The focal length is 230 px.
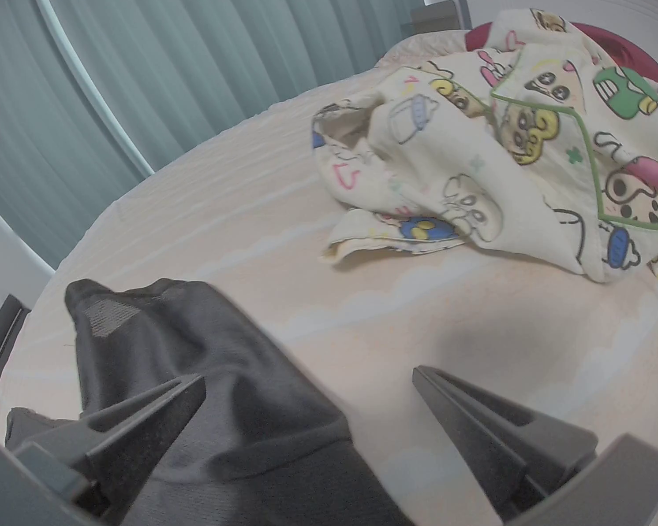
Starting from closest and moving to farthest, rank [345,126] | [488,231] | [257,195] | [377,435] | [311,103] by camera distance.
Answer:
[377,435], [488,231], [345,126], [257,195], [311,103]

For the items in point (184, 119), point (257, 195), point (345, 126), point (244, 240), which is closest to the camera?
point (345, 126)

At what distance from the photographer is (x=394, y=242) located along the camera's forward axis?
0.12 m

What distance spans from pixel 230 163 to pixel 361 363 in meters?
0.41

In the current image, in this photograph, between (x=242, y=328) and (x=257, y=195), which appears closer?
(x=242, y=328)

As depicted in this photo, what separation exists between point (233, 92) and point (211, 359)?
4.223 ft

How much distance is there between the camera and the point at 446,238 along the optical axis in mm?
119

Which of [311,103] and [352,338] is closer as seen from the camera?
[352,338]

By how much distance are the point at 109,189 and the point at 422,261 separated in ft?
5.72

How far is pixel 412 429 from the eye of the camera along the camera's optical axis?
2.84 inches

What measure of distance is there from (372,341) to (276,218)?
136 millimetres

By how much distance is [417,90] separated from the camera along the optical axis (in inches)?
4.19

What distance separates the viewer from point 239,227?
0.20 m

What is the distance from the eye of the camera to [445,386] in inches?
2.68

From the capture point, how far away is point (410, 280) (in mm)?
114

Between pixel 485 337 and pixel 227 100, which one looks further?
pixel 227 100

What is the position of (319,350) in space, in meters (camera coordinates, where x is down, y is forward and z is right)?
(0.041, 0.104, -0.004)

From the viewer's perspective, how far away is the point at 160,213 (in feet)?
1.11

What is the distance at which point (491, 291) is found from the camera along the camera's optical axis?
0.10 m

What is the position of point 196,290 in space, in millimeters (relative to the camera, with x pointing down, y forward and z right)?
(19, 137, -88)

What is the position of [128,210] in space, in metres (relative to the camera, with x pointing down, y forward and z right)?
(-0.157, 0.509, -0.579)

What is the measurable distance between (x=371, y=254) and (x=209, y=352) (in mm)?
104

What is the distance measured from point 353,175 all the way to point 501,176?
0.08 meters
